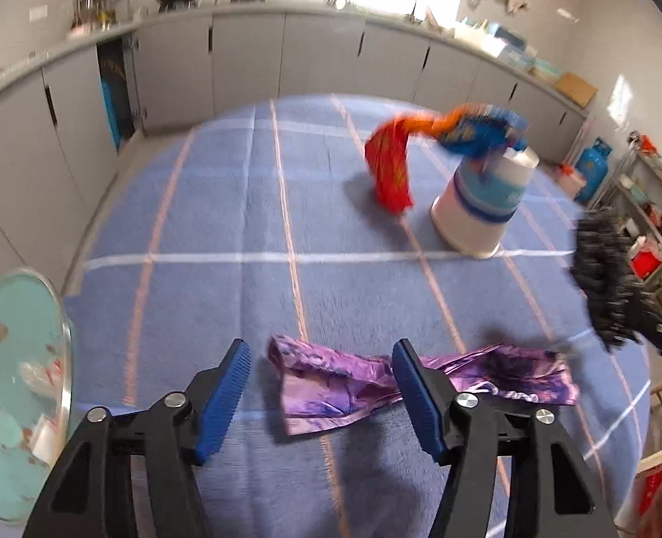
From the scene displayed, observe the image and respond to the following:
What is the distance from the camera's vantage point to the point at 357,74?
137.5cm

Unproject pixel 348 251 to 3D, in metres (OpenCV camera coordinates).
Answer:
(0.012, -0.012, 0.187)

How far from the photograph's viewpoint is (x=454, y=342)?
0.156m

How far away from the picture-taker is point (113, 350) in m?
0.109

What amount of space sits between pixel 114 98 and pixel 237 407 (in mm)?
1828

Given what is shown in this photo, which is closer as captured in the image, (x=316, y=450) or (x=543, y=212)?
(x=316, y=450)

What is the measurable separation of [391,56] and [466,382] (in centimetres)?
176.5

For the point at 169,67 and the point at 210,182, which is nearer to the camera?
the point at 210,182

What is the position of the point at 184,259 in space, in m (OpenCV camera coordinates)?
(-0.086, -0.006, 0.154)

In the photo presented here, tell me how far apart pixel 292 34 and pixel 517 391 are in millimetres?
1657

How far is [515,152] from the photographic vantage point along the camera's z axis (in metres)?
0.152

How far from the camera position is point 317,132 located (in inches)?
11.19

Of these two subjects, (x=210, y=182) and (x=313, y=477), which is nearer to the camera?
(x=313, y=477)

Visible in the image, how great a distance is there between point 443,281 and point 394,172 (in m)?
0.085

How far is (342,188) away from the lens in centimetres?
23.0

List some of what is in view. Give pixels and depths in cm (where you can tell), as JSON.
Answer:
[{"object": "crumpled purple foil wrapper", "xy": [348, 386], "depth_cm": 12.3}, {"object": "round teal bin", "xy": [4, 386]}, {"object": "blue plaid tablecloth", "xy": [227, 200], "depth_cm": 19.3}]

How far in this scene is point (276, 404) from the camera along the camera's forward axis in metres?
0.116

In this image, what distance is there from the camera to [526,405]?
0.238ft
